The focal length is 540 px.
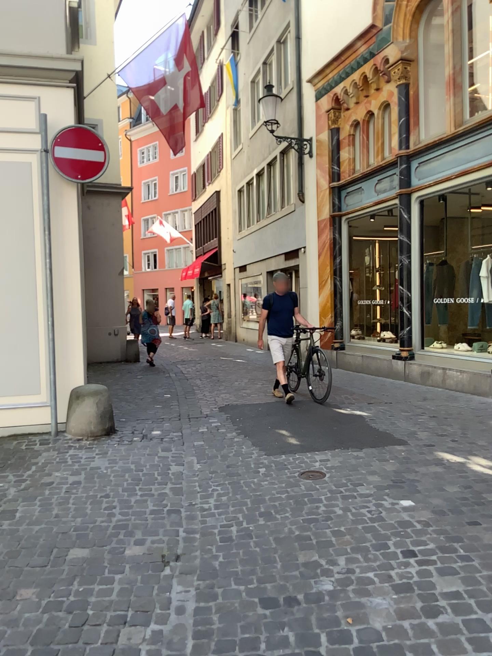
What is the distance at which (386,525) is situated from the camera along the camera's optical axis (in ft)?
10.2

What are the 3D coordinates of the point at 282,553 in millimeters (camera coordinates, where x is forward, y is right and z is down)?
(2854, 183, 1197)

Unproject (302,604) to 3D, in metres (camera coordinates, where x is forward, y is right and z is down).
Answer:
(2.39, 0.24, 1.23)

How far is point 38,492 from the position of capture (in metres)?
3.77

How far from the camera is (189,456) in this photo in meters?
4.57

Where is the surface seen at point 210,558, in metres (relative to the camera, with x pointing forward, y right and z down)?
(2.84, -0.19, 1.22)

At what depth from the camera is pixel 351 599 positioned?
241 cm

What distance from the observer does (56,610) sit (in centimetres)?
239

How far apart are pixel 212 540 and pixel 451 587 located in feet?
4.13

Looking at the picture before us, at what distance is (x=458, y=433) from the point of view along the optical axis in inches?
194

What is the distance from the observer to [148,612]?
2.38m

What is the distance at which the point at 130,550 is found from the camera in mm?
2934

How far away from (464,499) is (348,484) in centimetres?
75

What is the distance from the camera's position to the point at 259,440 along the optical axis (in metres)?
4.95
